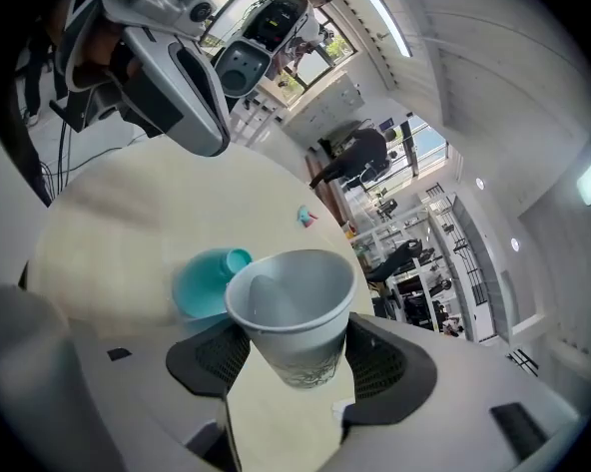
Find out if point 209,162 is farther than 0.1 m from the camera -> Yes.
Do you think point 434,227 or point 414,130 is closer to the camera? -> point 434,227
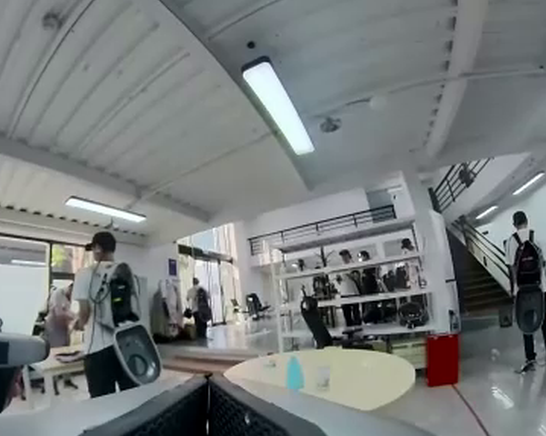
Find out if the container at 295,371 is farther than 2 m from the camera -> No.
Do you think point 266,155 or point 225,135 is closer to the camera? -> point 225,135
